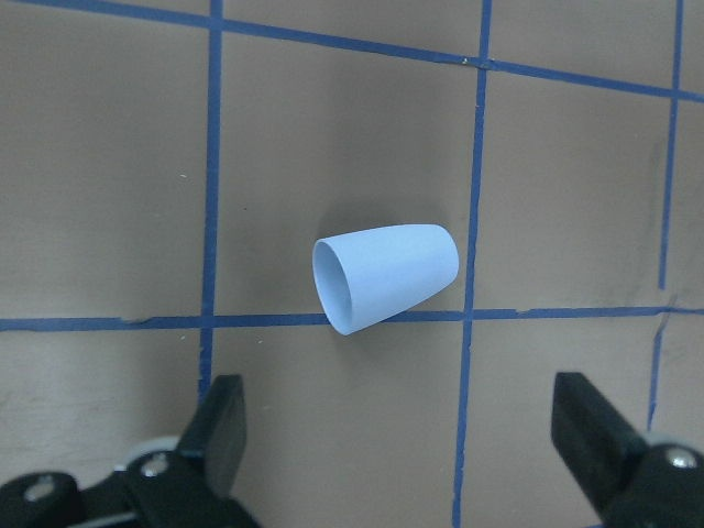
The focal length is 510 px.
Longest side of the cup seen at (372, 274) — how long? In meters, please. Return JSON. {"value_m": 0.122}
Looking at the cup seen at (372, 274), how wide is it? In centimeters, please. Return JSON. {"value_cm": 7.0}
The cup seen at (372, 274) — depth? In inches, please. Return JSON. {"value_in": 15.0}
